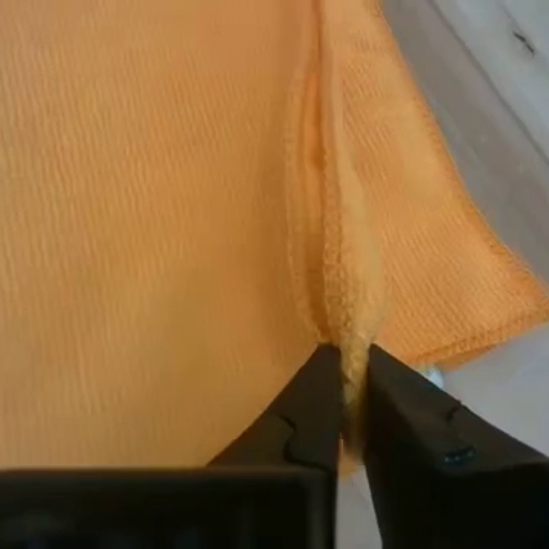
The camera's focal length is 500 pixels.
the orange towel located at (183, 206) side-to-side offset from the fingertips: 4.5 centimeters to the left.
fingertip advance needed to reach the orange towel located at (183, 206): 5.2 centimeters.
